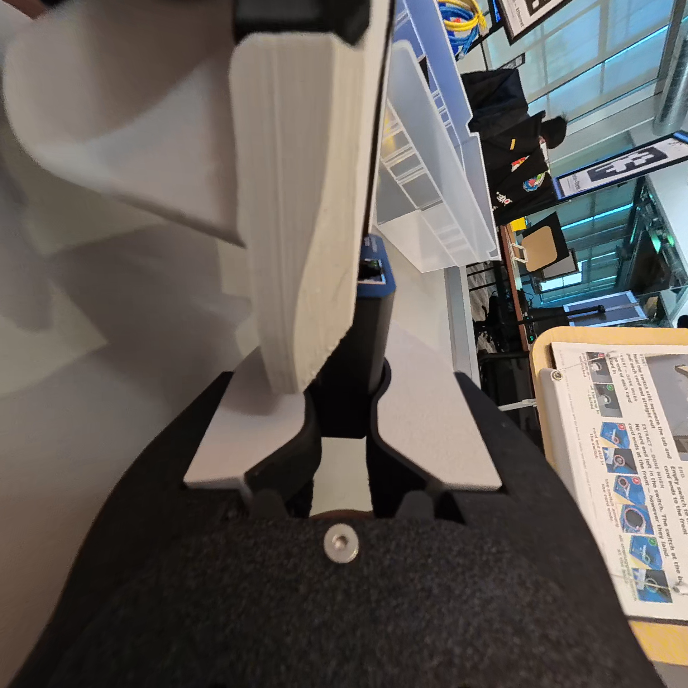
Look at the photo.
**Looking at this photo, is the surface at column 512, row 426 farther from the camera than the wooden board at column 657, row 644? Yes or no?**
yes

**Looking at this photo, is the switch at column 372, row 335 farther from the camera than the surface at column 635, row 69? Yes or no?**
no

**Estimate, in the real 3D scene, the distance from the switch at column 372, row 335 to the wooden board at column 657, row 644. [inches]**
about 2.7 in

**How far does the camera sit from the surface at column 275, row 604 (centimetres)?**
about 4.3 cm

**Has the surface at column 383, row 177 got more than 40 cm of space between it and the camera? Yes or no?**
no

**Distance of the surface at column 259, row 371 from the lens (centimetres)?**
about 9.4 cm

